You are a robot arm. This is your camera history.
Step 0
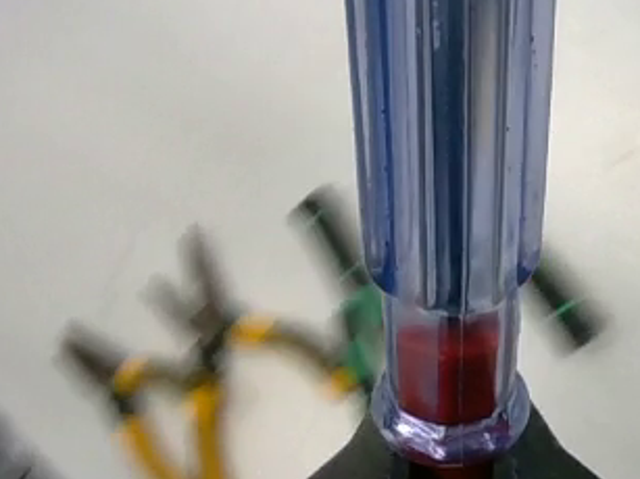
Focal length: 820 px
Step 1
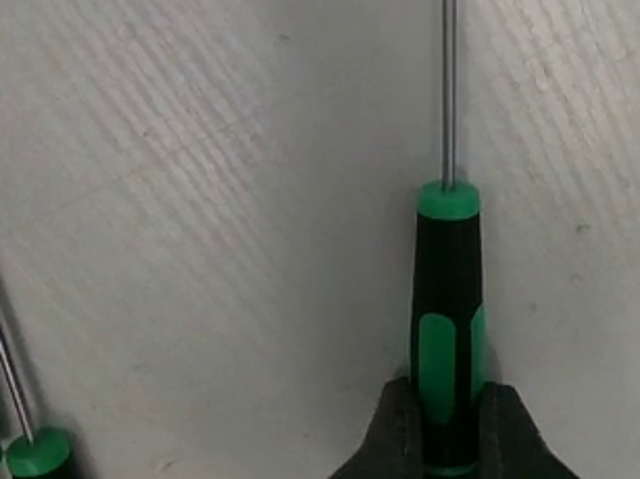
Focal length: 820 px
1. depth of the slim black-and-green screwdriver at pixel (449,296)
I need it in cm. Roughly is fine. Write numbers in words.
thirteen centimetres
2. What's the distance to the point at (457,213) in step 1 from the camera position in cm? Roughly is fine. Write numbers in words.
thirteen centimetres
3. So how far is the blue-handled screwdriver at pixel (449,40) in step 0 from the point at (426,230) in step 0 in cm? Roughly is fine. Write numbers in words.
two centimetres
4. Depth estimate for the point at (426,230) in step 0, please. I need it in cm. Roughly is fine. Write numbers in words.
nine centimetres
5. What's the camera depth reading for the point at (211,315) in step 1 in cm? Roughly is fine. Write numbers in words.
fourteen centimetres
